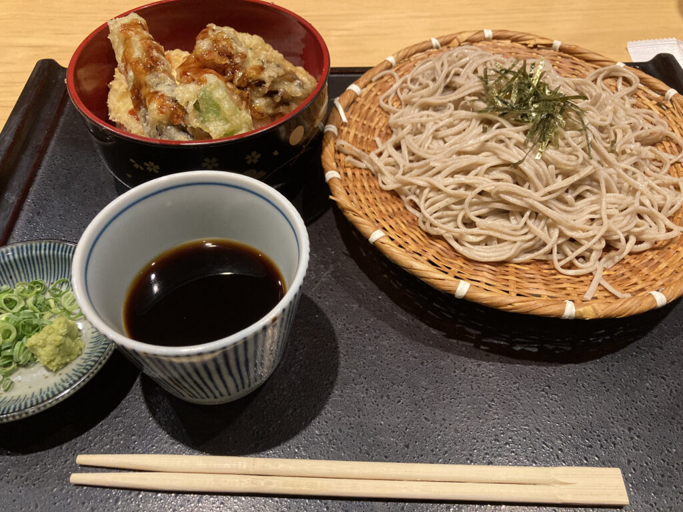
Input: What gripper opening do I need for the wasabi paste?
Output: 1.9 centimeters
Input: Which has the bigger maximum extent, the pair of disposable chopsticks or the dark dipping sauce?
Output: the pair of disposable chopsticks
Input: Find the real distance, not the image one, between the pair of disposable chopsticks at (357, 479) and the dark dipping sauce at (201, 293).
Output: 9.1 centimeters
